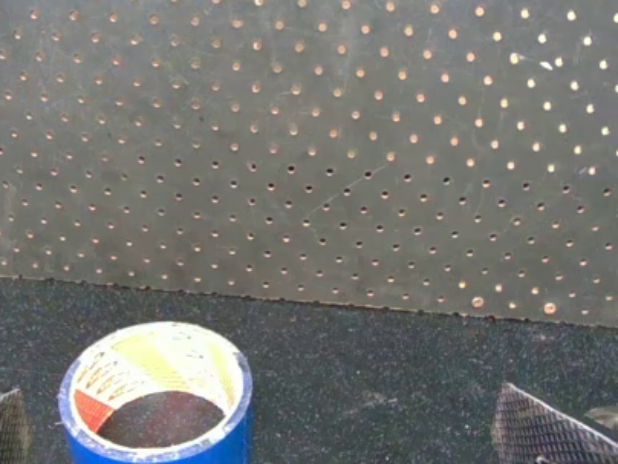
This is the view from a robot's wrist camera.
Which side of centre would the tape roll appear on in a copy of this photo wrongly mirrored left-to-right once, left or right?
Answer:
Right
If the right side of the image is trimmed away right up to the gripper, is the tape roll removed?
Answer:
No
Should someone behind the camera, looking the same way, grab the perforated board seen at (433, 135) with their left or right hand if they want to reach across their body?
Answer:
Left
